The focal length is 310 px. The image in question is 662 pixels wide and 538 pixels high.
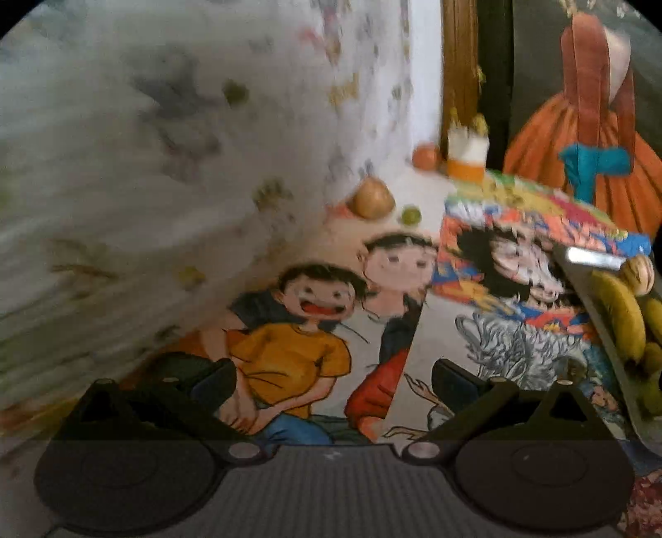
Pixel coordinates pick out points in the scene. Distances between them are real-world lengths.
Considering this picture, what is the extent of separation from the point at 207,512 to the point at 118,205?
0.12m

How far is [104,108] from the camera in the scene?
0.08 meters

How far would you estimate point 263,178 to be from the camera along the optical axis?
188 mm

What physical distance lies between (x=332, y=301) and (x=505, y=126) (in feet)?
2.59

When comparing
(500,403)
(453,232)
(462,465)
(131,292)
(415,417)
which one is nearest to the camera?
(462,465)

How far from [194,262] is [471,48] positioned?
26.52 inches

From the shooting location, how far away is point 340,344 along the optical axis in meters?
0.21

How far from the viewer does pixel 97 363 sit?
0.12 metres

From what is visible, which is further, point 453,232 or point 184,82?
point 453,232

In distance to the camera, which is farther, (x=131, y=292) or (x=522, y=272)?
(x=522, y=272)

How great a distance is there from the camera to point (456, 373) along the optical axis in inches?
4.25

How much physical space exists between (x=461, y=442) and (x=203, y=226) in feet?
0.50

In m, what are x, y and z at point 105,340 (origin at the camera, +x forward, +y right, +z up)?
(0.120, -0.114, -0.027)

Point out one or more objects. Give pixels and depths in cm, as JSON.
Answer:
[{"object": "small green fruit", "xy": [412, 215], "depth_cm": 36.0}, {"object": "orange-and-white jar", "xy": [468, 159], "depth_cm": 50.8}, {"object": "tan round fruit", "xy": [370, 199], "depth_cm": 35.2}, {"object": "orange-red fruit", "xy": [426, 156], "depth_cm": 56.4}, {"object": "printed white cloth", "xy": [166, 145], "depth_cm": 11.9}]

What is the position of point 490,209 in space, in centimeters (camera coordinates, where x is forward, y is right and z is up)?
(40.8, 23.5, 11.6)

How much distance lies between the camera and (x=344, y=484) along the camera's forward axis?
5.1 cm

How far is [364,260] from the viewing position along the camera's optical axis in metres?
0.30

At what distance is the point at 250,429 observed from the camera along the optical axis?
15.1 cm
